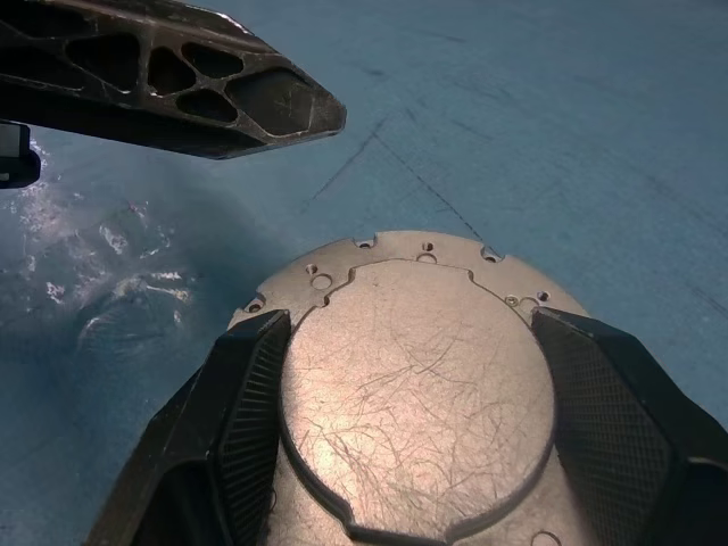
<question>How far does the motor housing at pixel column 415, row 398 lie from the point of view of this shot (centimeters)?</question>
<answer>8.7</answer>
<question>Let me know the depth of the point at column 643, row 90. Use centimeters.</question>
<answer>25.3</answer>
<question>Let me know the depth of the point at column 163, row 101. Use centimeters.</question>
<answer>8.7</answer>
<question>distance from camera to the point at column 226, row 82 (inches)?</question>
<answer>3.6</answer>
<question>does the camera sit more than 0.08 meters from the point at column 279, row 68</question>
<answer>yes</answer>
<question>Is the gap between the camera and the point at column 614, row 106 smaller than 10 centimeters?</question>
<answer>no</answer>
